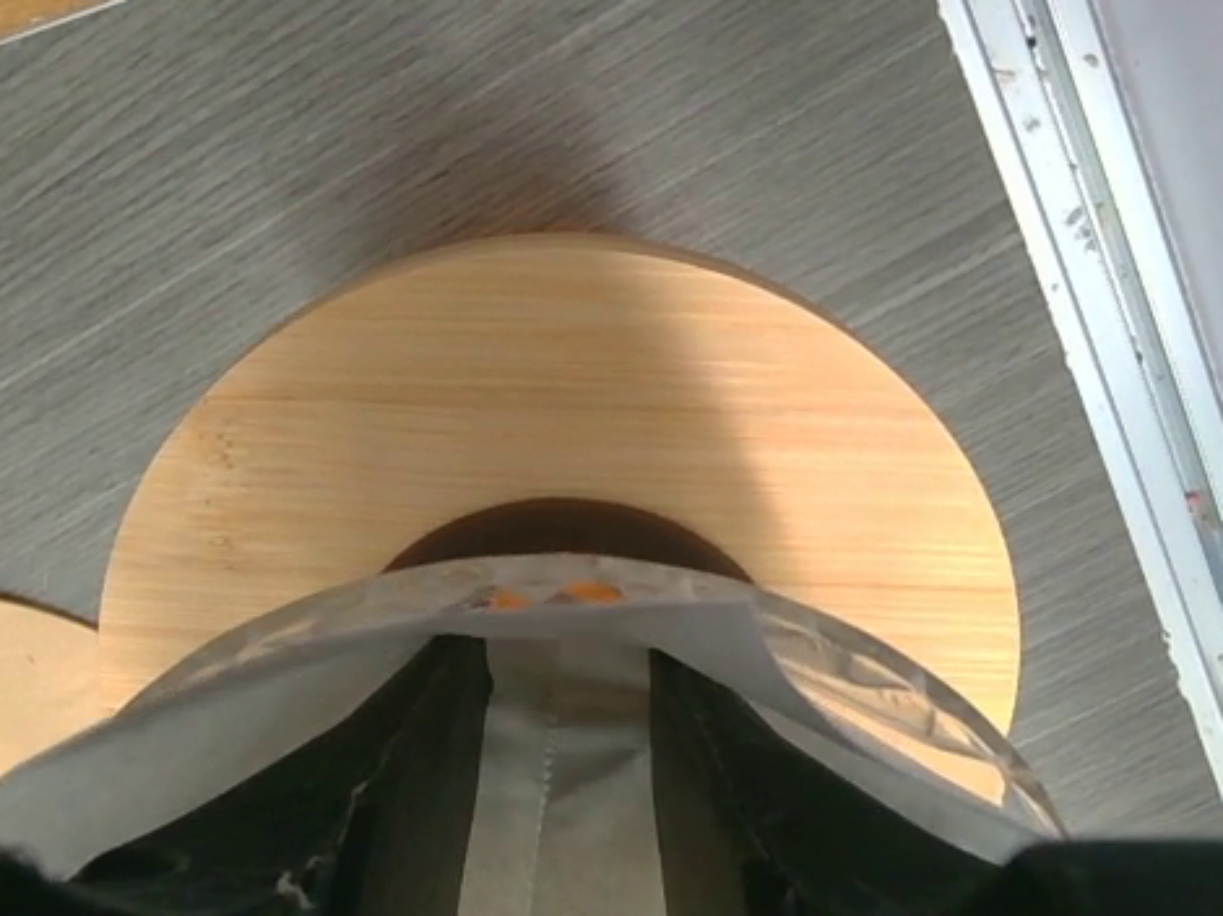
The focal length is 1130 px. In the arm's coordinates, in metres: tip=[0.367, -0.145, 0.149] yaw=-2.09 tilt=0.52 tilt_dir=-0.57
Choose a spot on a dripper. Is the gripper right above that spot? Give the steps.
Dripper: at (565, 714)
Going straight down, the gripper lands at: (558, 662)
Offset right in the picture ≈ 0.000 m
Offset up in the picture ≈ 0.000 m
Picture right, in the arm's axes = (cos(yaw), sin(yaw)) = (cos(-2.09), sin(-2.09)) = (-0.496, -0.868)
Picture up, in the arm's axes = (-sin(yaw), cos(yaw)) = (0.868, -0.496)
Move = offset right * picture right + offset up * picture up = 0.000 * (-0.496, -0.868) + 0.000 * (0.868, -0.496) = (0.000, 0.000) m
Target = tip + move = (0.367, -0.145) + (0.000, 0.000) = (0.367, -0.145) m
Length of the move = sqrt(0.000^2 + 0.000^2) = 0.000 m
Lined up (within 0.02 m)? 0.000 < 0.02, so yes
